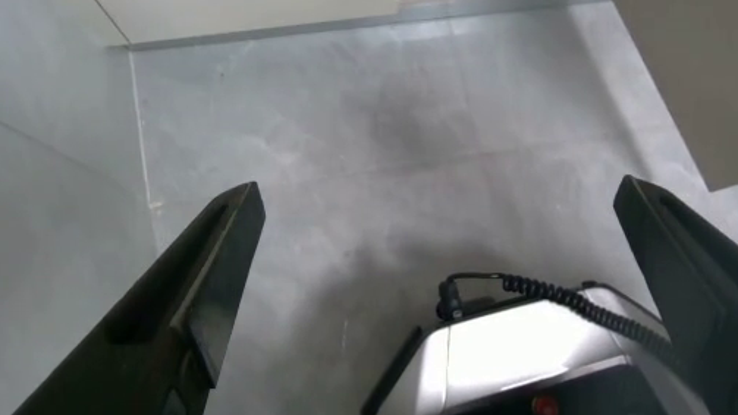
| the surface at (726,46) ↔ the surface at (56,230) distance | 85.1 centimeters |
| measured depth of the surface at (56,230) | 49.4 centimeters |
| distance from the surface at (197,18) to the surface at (330,383) | 56.1 centimeters |
| the surface at (650,340) camera depth | 54.5 centimeters |
| the surface at (0,296) depth | 39.6 centimeters |
| range to the surface at (330,383) | 74.1 centimeters |
| depth reading for the surface at (197,18) | 66.3 centimeters |
